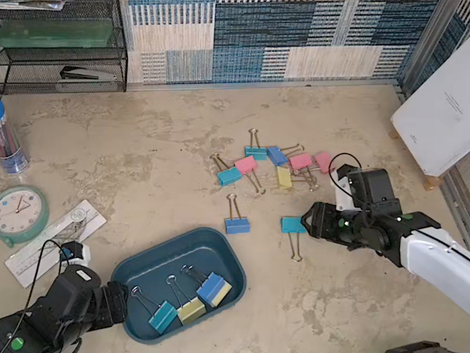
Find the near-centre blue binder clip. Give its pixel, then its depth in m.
(214, 290), 0.828 m
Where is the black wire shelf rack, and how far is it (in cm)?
(45, 26), 108.5 cm
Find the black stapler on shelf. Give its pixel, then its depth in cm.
(68, 72), 112.3 cm
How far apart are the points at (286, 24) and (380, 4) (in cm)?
23.1
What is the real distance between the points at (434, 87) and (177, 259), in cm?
68.4
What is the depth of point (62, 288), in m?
0.60
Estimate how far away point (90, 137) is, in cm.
112.8
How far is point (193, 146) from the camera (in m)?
1.10
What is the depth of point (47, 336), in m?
0.60
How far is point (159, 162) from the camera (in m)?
1.07
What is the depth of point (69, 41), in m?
0.95
